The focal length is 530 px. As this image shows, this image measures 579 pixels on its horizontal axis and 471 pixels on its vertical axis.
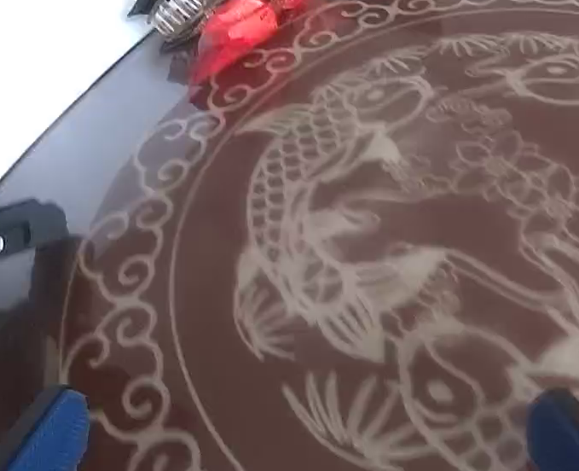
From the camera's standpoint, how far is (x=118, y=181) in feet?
0.794

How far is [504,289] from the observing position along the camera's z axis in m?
0.138

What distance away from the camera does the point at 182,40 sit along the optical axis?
314mm

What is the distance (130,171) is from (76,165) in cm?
4.9

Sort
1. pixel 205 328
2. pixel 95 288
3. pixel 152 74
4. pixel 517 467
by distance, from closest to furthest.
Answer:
pixel 517 467, pixel 205 328, pixel 95 288, pixel 152 74

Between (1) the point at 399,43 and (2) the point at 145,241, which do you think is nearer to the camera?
(2) the point at 145,241

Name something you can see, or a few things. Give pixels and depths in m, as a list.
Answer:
- box (22,29): 0.280 m

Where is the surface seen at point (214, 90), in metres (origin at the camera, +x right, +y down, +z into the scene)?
(-0.039, -0.075, 0.263)

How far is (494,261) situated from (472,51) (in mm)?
110

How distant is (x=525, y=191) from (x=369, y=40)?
12.3cm

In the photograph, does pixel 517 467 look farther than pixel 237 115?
No

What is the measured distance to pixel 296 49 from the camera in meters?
0.259

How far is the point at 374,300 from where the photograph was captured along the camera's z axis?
5.98 inches

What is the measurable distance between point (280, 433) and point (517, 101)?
144 mm

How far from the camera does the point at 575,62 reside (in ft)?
0.597

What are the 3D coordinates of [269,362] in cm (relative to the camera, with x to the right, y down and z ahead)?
(-0.6, 3.7, 15.1)

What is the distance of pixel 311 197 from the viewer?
0.615 ft

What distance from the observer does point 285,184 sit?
0.647 feet
